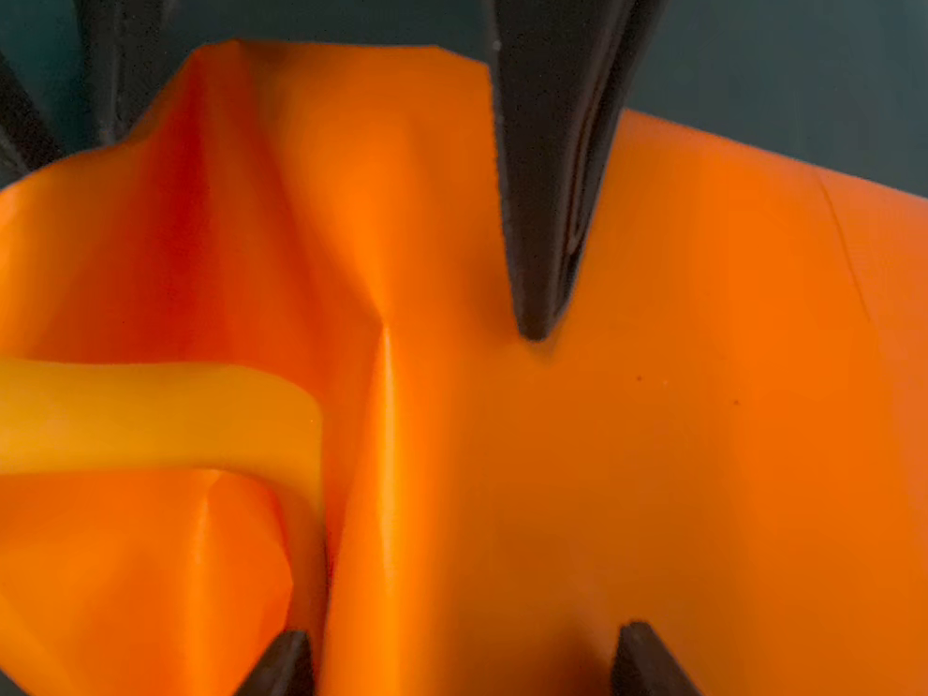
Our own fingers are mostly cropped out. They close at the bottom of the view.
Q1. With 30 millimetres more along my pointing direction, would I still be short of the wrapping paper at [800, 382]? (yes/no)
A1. Yes.

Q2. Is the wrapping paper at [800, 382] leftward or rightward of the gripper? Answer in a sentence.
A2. Aligning the TCP with the wrapping paper at [800, 382] requires a shift to the right.

